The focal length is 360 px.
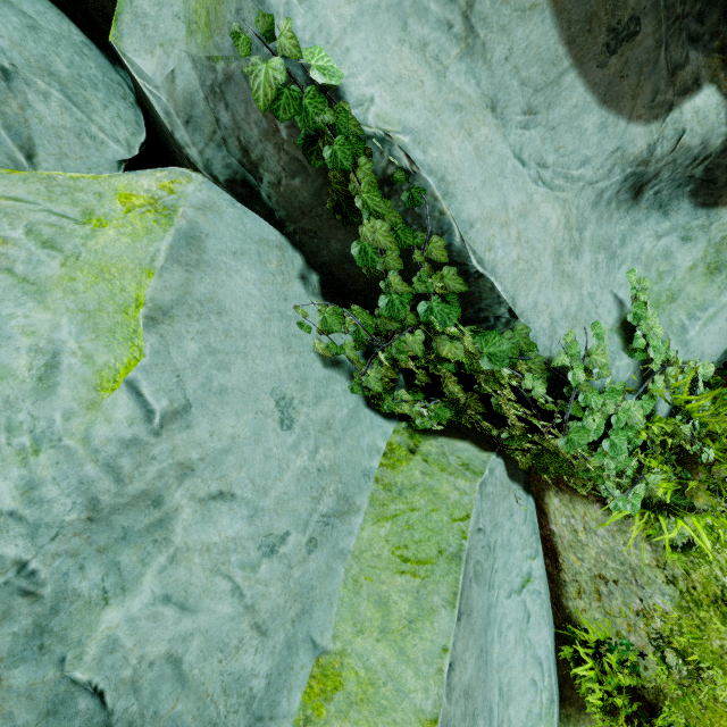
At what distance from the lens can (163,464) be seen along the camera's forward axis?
5.81ft

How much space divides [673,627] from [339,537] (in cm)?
277

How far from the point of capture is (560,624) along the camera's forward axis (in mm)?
3383

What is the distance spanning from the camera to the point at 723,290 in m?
2.76

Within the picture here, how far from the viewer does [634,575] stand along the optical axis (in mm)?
2973

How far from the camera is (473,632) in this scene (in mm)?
2508

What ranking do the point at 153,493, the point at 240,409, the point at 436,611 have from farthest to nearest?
the point at 436,611, the point at 240,409, the point at 153,493

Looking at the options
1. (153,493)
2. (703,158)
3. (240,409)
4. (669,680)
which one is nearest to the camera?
(153,493)

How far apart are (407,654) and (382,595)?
33 cm

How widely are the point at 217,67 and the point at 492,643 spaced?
4.11 m

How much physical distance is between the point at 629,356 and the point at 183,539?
3068mm

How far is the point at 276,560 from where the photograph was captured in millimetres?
2090

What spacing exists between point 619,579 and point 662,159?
10.5 ft

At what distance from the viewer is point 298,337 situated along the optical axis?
2.46m

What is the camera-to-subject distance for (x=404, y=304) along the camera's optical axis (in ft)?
6.89

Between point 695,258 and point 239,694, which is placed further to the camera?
point 695,258

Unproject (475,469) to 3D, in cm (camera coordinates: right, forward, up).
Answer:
(86, 281, -82)

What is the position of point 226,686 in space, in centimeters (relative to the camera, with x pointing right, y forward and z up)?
(-67, 178, -158)

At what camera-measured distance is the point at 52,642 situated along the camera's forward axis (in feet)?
4.72

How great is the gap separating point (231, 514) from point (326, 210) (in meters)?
1.81

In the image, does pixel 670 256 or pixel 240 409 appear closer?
pixel 240 409

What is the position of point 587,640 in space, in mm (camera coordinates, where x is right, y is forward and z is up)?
(1879, 3045, -2317)

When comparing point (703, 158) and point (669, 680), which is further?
point (669, 680)
